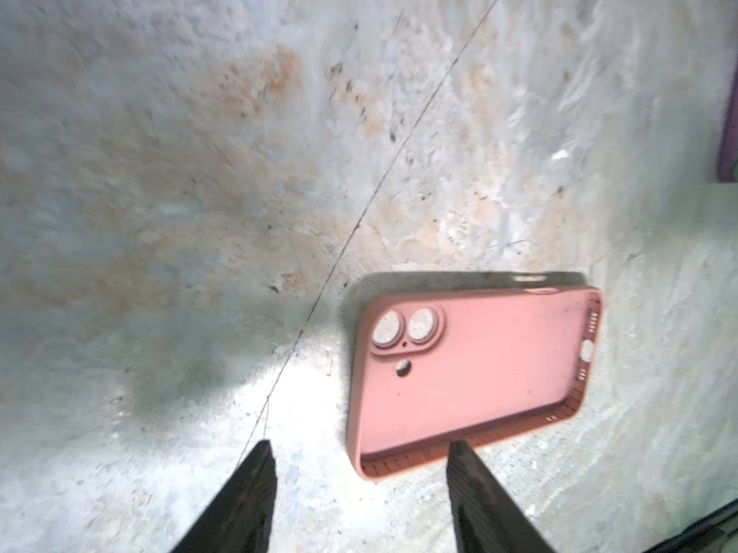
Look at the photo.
Prompt: How far must I push the gripper forward so the fingertips line up with the pink phone case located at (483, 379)?
Response: 6.1 centimeters.

Prompt: How should I move, left or right, to get my gripper in line with the pink phone case?
Response: Right.

